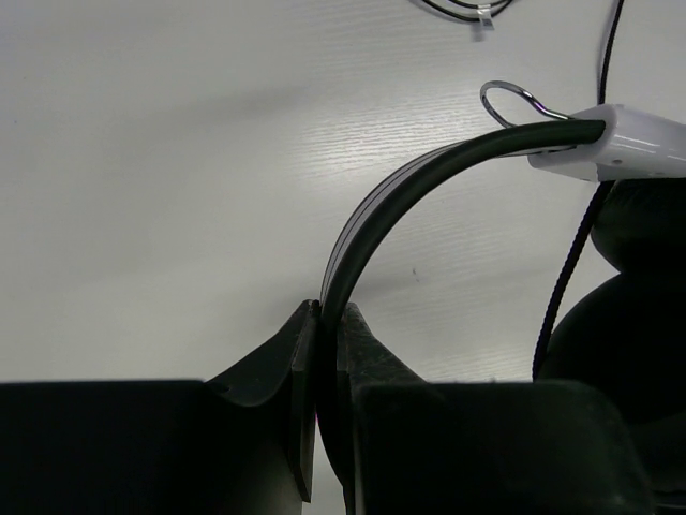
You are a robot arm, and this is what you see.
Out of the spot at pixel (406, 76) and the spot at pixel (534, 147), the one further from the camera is the spot at pixel (406, 76).
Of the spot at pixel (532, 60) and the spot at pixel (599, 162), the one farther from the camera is the spot at pixel (532, 60).
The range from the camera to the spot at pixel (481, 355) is 34.6 centimetres.
